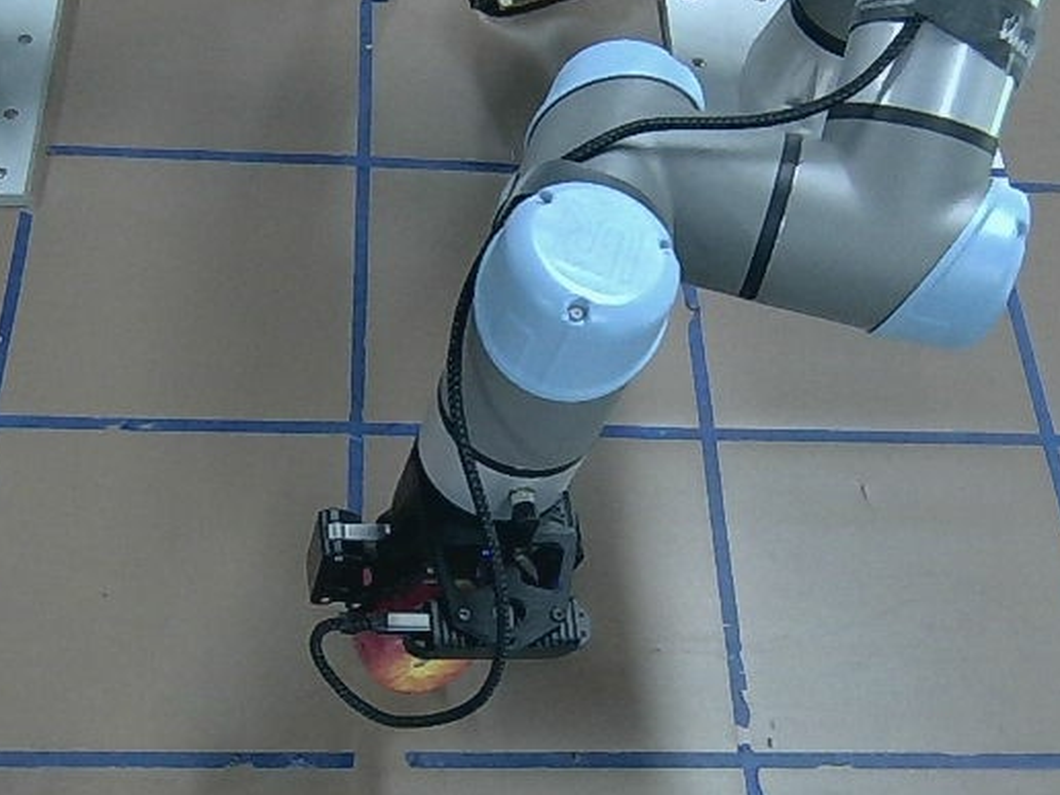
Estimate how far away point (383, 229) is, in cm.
105.5
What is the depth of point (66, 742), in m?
0.852
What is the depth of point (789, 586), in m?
0.930
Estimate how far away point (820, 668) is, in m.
0.897
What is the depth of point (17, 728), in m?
0.855
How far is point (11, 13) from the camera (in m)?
1.137
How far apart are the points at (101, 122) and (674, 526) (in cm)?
54.5
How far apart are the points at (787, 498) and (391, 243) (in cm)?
34.3
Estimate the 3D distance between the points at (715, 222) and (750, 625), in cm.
35.6
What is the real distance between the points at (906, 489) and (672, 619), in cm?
19.6
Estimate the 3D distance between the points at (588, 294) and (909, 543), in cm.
48.2
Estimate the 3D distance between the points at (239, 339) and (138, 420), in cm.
9.3
